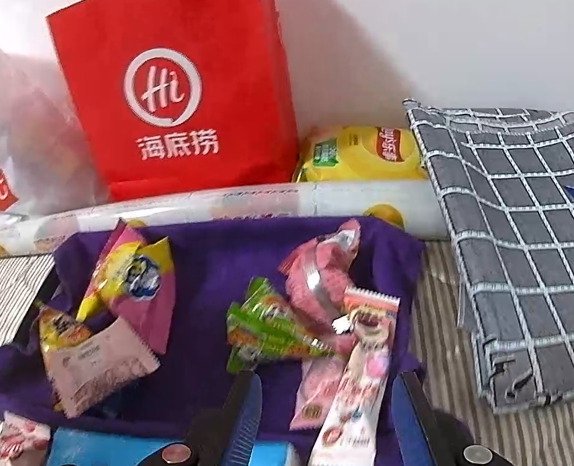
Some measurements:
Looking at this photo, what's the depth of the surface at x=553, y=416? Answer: about 19.8 centimetres
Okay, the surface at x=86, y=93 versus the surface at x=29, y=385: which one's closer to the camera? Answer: the surface at x=29, y=385
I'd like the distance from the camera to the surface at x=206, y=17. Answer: about 28.9 centimetres
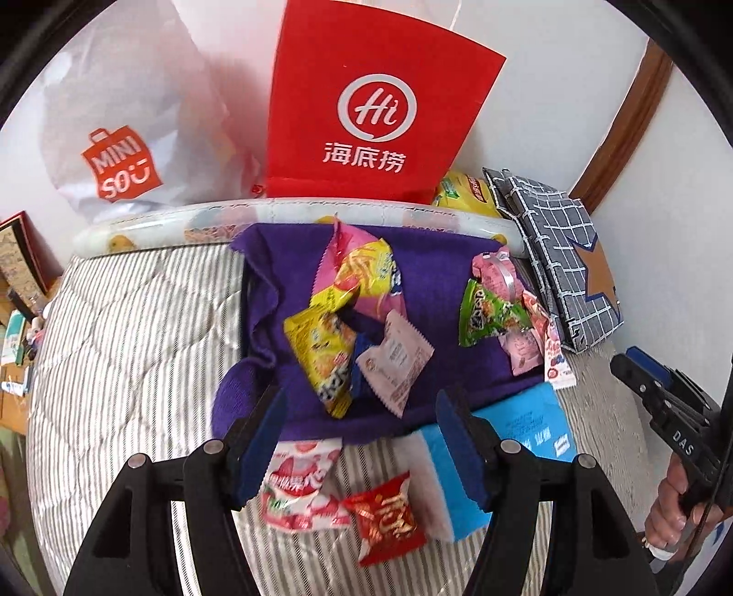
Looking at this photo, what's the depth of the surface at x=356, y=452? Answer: about 20.9 centimetres
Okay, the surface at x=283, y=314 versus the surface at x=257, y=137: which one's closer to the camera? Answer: the surface at x=283, y=314
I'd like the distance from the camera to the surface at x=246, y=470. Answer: about 7.0 centimetres
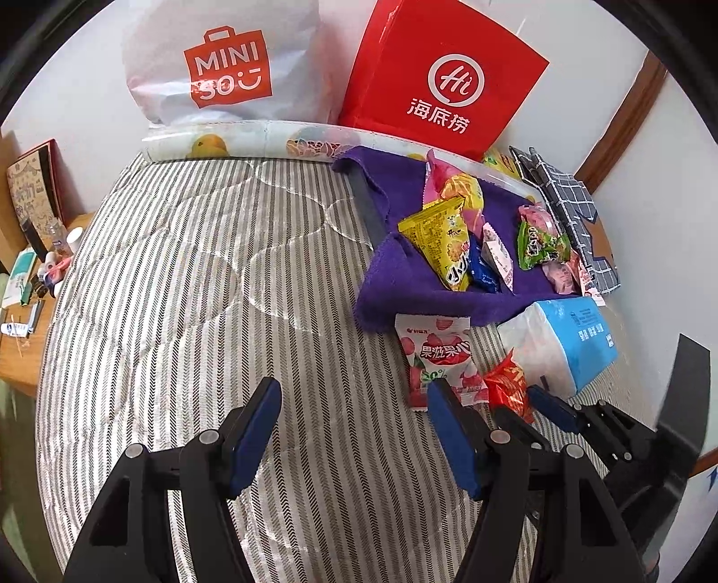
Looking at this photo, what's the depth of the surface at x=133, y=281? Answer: about 16.1 centimetres
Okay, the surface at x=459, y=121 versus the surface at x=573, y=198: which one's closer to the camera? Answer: the surface at x=459, y=121
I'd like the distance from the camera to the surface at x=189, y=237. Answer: about 19.6 centimetres
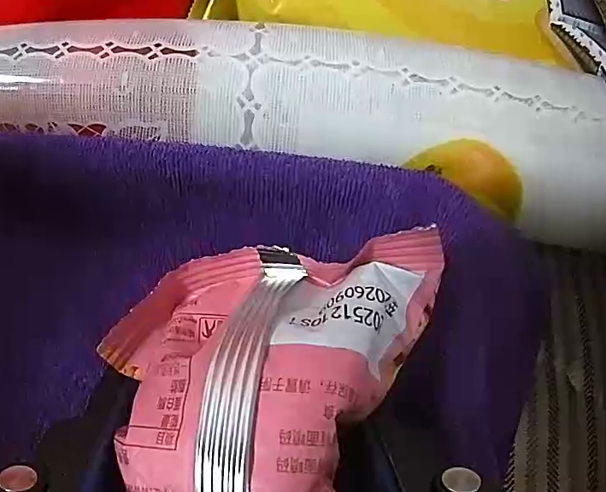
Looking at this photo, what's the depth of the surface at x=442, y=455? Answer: about 8.4 centimetres
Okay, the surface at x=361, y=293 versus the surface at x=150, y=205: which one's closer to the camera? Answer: the surface at x=361, y=293
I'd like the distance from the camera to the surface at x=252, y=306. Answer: about 9.5 centimetres
